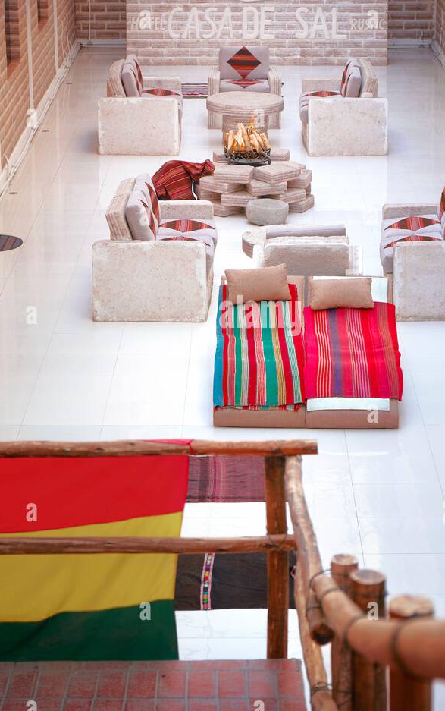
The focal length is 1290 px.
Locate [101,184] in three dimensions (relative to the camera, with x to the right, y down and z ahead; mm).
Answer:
(-1381, -1952, 14751)

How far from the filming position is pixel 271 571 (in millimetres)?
4847

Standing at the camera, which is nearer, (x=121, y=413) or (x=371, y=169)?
(x=121, y=413)

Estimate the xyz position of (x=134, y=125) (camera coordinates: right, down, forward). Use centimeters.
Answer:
(-108, -283, 1596)

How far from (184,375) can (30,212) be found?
484 cm

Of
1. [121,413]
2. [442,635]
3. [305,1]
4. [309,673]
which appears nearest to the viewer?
[442,635]

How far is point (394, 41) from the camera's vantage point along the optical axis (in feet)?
77.4

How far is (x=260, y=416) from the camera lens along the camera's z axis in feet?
29.0

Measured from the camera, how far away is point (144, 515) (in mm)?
4762

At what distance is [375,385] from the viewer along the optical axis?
8771 mm

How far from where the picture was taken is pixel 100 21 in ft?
77.0

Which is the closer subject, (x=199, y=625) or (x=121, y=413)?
(x=199, y=625)

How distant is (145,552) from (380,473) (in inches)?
154

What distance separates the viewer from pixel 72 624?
464 centimetres

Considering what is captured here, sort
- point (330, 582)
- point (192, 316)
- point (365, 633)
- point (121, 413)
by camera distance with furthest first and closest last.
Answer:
point (192, 316) > point (121, 413) > point (330, 582) > point (365, 633)

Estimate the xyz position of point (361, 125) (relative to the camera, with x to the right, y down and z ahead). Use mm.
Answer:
(1716, -2841, 15924)

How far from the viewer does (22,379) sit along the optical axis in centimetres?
952

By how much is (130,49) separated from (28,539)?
1825cm

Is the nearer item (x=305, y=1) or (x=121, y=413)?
(x=121, y=413)

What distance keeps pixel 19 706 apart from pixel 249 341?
4.90 m

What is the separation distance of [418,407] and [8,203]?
6602 millimetres

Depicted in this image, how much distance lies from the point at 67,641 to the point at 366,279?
5327 millimetres

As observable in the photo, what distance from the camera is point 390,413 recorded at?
342 inches
